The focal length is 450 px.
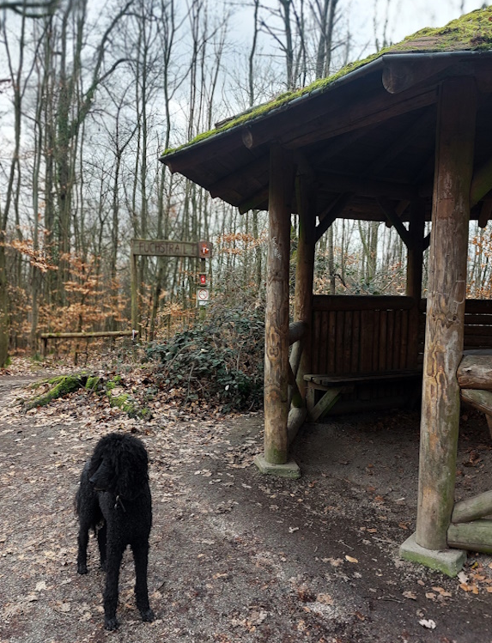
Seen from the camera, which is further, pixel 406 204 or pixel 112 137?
pixel 112 137

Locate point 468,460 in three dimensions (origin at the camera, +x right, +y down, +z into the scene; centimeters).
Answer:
(237, 148, 474)

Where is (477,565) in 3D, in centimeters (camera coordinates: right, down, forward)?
(157, 165, 299)

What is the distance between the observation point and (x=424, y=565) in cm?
306

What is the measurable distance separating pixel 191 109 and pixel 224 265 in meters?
6.40

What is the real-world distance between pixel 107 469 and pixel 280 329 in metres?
2.71

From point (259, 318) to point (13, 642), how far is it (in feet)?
21.2

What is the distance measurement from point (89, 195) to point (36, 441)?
14.1 m

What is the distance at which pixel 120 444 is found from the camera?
2469mm

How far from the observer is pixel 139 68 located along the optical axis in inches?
641

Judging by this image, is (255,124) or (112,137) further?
(112,137)

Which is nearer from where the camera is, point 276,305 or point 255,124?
point 255,124

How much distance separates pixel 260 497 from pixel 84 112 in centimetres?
1553

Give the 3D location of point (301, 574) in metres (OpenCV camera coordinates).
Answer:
(0.37, 1.69, 2.98)

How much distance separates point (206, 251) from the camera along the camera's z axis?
1143 centimetres

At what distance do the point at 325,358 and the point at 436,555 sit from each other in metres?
3.58

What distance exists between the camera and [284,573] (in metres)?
3.00

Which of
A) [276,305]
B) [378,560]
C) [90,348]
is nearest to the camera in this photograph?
[378,560]

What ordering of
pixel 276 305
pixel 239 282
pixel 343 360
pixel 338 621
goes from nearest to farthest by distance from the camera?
pixel 338 621 → pixel 276 305 → pixel 343 360 → pixel 239 282

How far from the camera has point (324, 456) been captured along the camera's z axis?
5.24 metres

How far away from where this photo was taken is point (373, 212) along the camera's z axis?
7.44 metres

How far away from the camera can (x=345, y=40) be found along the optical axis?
13.9m

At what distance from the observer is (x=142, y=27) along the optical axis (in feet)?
53.6
